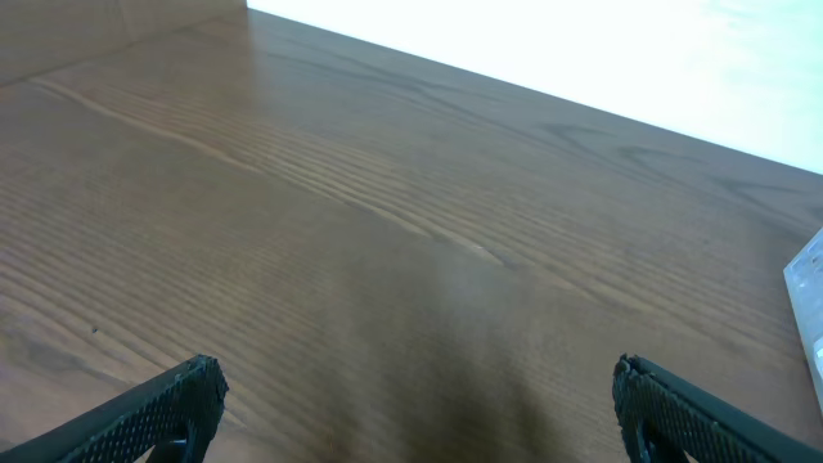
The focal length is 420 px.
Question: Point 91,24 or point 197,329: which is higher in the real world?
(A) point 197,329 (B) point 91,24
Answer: B

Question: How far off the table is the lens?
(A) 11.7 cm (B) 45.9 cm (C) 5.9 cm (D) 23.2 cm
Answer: D

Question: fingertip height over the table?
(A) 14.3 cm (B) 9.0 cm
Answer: A

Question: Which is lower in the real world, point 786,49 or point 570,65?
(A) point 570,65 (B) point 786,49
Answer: A

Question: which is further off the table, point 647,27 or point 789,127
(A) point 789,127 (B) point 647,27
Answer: B

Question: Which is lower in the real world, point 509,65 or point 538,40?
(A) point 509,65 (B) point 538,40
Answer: A

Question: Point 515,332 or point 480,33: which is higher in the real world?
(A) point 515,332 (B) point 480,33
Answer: B

